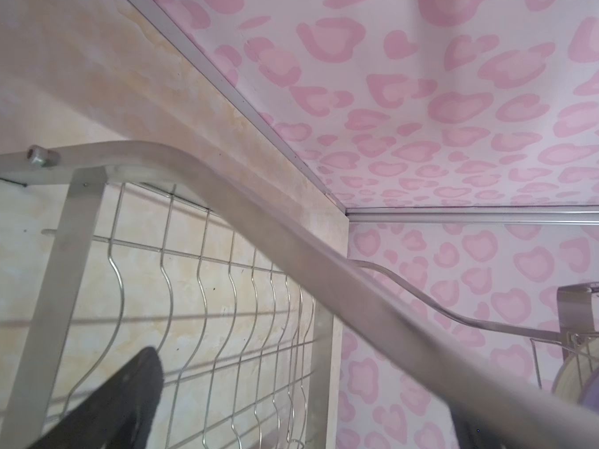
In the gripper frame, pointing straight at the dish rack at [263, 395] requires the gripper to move down.
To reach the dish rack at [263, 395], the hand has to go left.
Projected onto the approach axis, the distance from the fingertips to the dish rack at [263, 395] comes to 17.1 centimetres.
